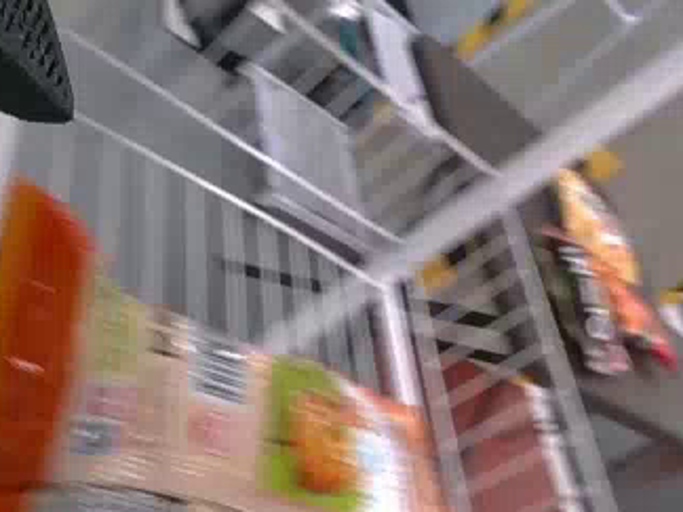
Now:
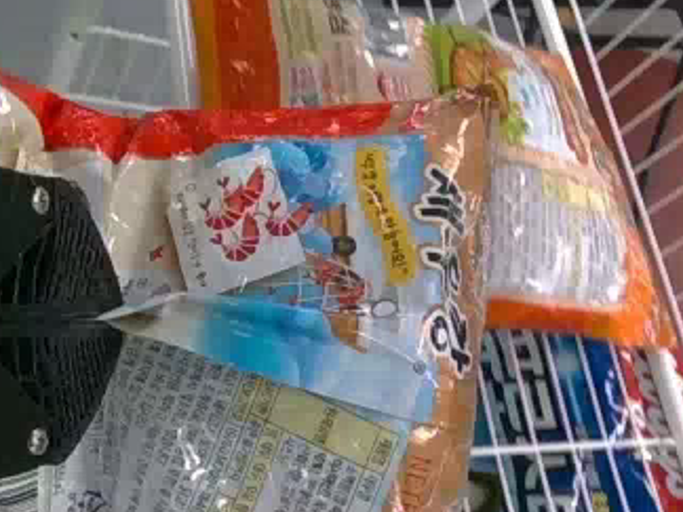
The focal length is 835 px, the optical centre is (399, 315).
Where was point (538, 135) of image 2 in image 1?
[374, 510]
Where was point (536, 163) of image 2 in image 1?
out of view
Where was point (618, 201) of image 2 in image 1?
out of view
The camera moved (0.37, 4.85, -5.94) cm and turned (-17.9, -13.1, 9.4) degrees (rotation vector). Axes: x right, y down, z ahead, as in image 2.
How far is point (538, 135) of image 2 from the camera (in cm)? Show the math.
Same point in image 1: (374, 510)
Lens distortion: small
Without the rotation = (374, 510) rotated by (17.9, 13.1, -9.4) degrees = (577, 232)
Parallax in y = 232 - 135 = 97 px
Pixels from centre = 232 - 315 = -83 px
Depth = (focal length * move down - pixels from centre * move ahead) / parallax = (835 * 4.85 - (-83) * (-5.94)) / 97 = (4049.75 - 493.02) / 97 = 3556.73 / 97 = 36.7 cm
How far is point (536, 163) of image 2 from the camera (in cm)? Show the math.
Same point in image 1: out of view, so can't triangulate
Depth by eye: about 35.1 cm
